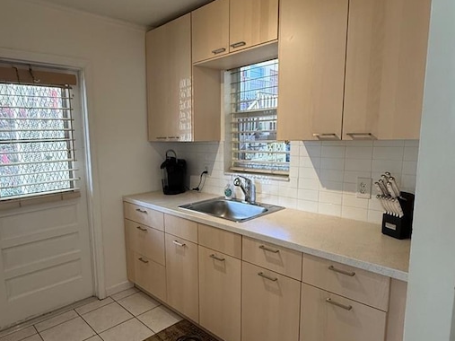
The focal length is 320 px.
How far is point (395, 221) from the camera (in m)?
1.62
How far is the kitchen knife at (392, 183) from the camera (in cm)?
169.5
